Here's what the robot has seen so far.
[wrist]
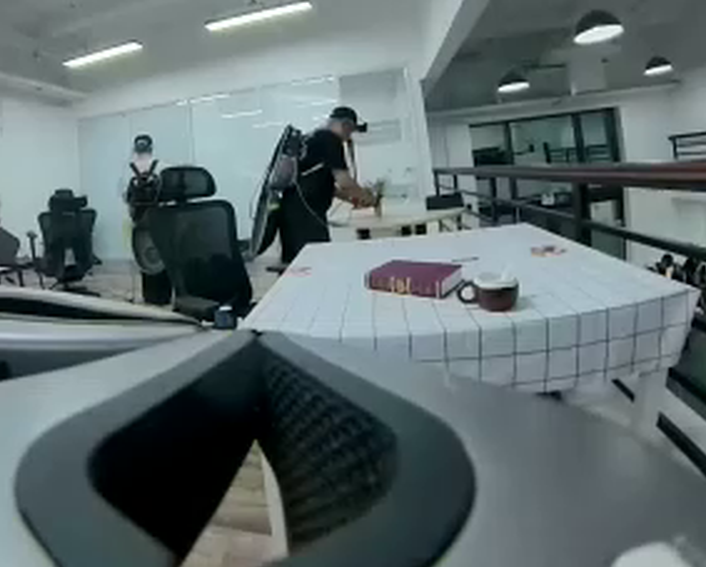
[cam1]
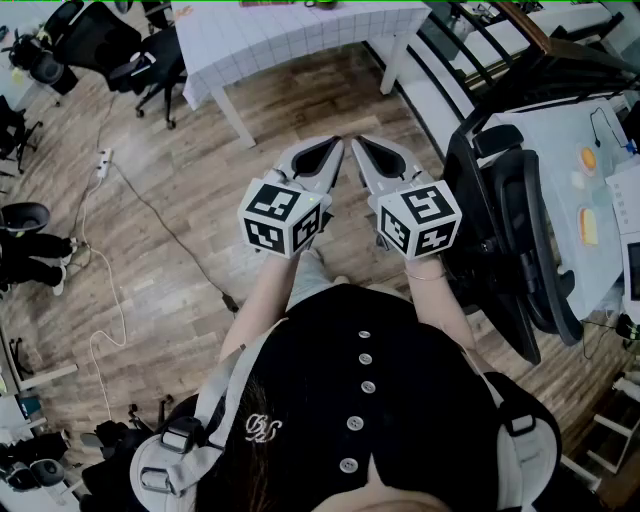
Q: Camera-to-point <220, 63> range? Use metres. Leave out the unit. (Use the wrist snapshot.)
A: 4.30
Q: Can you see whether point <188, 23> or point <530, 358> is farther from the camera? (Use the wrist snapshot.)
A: point <188, 23>
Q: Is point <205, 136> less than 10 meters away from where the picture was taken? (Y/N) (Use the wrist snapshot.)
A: Y.
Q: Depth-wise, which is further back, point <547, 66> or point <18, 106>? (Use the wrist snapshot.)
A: point <547, 66>
